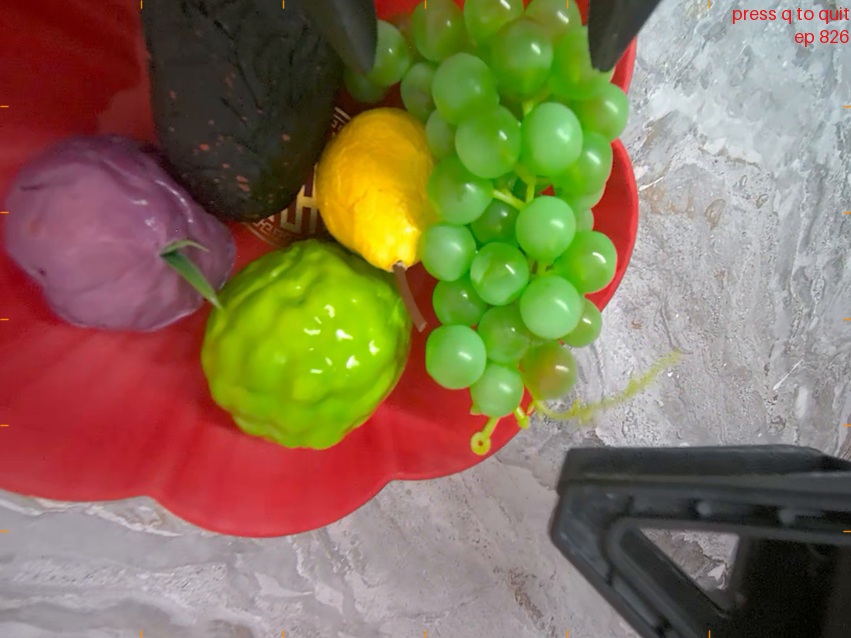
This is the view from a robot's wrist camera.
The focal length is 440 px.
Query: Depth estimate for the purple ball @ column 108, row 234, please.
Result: 120 millimeters.
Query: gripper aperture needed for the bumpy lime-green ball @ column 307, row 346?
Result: 62 millimeters.
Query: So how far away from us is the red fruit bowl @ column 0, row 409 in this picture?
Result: 139 millimeters.
